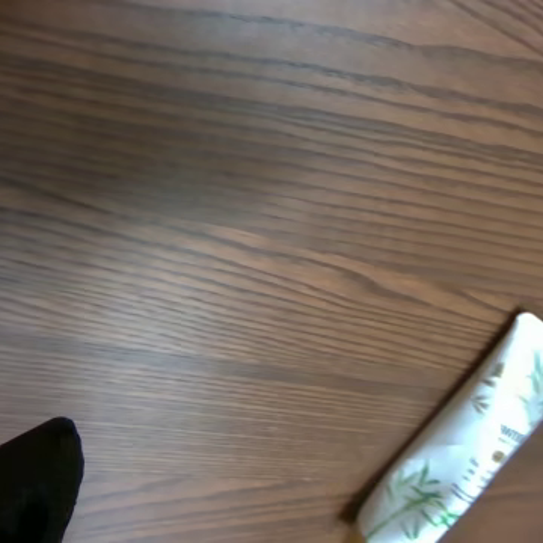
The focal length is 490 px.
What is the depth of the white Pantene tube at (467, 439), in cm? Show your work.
True size ~ 5.1 cm
Endpoints: (438, 415), (500, 466)
Size in the image = sqrt((500 - 438)**2 + (466 - 415)**2) = 80 px
Distance = focal length * true size / size in the image = 490 * 5.1 / 80 = 31.2 cm
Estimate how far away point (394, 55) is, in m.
0.204
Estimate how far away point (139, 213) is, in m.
0.206
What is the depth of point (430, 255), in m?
0.263
